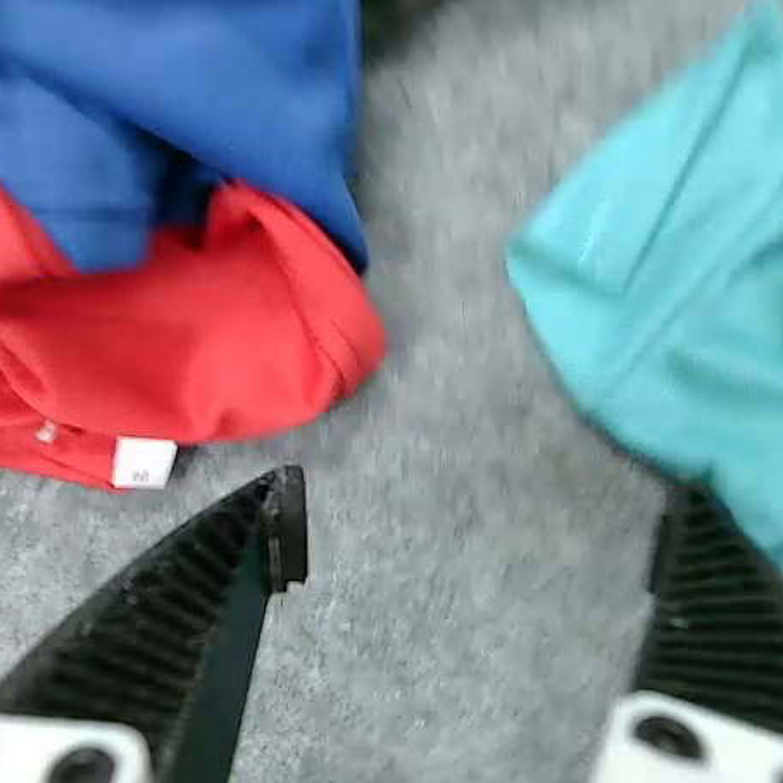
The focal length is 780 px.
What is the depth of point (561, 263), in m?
0.237
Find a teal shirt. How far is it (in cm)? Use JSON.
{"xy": [711, 276], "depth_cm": 24.2}
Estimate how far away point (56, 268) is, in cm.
16.3
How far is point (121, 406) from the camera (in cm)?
21.2
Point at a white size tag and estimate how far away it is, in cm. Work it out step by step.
Location: (144, 461)
Edges: (115, 461), (172, 466)
Span in the image = √((172 − 115)² + (466 − 461)²) = 57 px
True span ≈ 1.6 cm
Distance from the camera = focal length × true span / span in the image = 780 × 1.6 / 57 = 21.9 cm
